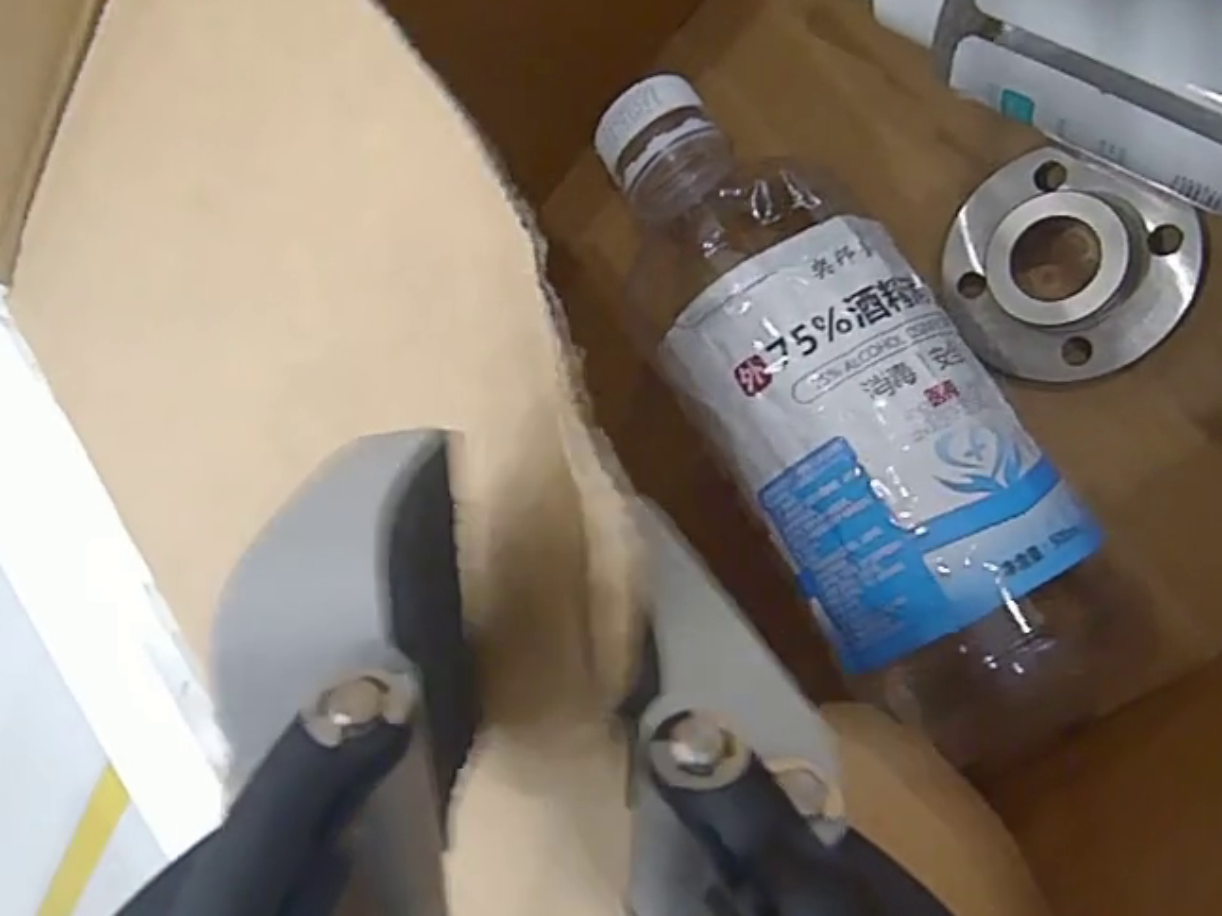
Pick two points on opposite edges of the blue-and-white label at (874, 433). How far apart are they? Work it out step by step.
Physical span ≈ 5.6 cm
Edge pixels: (760, 502), (982, 370)
Span in pixels = √((982 - 760)² + (502 - 370)²) = 258 px
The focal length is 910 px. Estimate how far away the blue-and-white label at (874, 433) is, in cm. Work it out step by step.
Distance = focal length × physical span / span in pixels = 910 × 5.6 / 258 = 19.8 cm
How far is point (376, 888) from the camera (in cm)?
9.0
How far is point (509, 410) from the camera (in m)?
0.127
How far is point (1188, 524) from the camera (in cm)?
21.2
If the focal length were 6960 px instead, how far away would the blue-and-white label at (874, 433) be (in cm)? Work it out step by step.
Distance = focal length × physical span / span in pixels = 6960 × 5.6 / 258 = 151.1 cm
